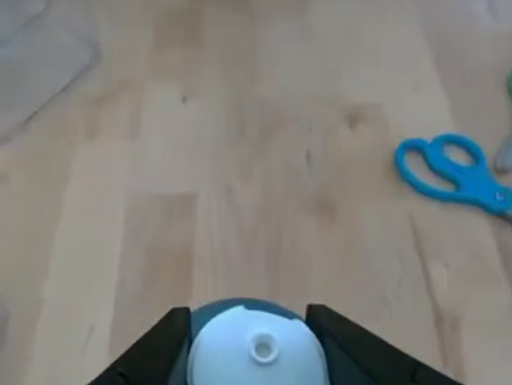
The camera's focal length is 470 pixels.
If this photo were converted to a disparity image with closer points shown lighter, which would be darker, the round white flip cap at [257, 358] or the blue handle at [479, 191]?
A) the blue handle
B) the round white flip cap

A

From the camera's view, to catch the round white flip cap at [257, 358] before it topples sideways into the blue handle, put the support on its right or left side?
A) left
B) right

B

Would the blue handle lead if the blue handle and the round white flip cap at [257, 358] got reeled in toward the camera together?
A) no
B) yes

A

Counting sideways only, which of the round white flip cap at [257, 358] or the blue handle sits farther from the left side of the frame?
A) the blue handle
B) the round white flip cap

A

